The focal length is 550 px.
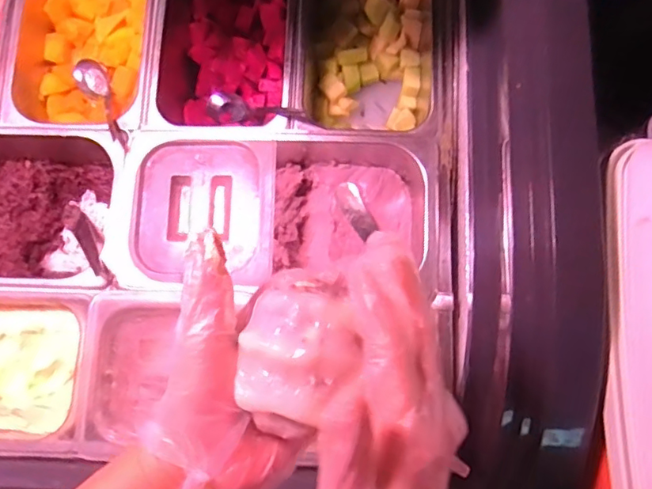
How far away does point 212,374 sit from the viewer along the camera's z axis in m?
0.301

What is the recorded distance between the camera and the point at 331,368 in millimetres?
294

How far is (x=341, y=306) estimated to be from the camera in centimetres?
30.5

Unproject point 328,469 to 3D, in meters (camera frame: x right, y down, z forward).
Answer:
(0.001, 0.099, 0.245)

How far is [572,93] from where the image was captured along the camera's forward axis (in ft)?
1.350

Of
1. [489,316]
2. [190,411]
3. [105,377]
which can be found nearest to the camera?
[190,411]

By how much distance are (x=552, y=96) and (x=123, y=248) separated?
1.428 ft

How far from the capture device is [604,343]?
40.0cm

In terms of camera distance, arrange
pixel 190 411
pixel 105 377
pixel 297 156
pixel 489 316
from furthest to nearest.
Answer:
1. pixel 297 156
2. pixel 105 377
3. pixel 489 316
4. pixel 190 411

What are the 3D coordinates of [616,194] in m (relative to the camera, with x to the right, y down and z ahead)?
(0.226, -0.039, 0.418)

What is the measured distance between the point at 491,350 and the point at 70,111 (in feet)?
1.873

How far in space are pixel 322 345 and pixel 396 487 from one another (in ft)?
0.256

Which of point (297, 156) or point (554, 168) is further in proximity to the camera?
point (297, 156)

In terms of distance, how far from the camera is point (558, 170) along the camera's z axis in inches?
16.15

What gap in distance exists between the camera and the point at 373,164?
24.67 inches

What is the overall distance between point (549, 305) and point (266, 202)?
0.297 m

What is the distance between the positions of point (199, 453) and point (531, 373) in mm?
252

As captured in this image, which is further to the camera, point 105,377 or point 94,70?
point 94,70

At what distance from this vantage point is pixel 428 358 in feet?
0.925

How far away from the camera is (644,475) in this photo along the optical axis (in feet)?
1.274

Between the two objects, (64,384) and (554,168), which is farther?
(64,384)

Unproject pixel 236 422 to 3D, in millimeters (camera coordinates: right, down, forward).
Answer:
(-49, 98, 306)

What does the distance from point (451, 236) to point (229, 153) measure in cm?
25.0
